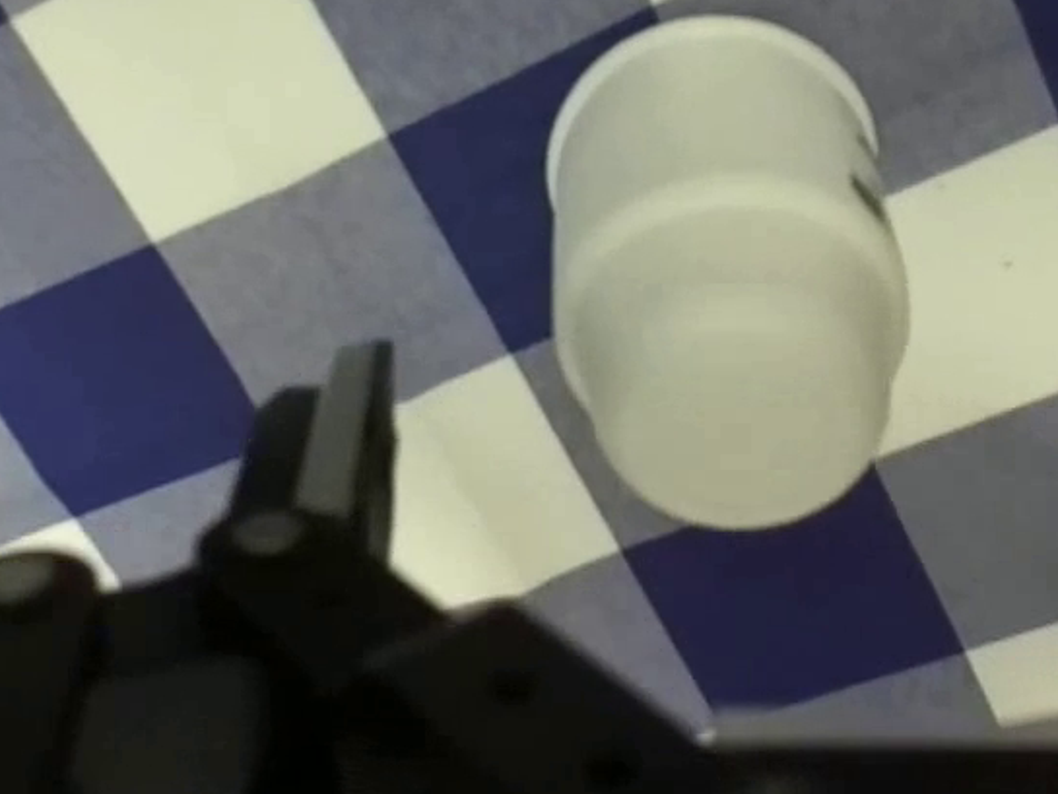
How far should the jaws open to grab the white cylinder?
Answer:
4.0 centimeters
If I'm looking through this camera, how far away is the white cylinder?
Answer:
14.6 centimeters
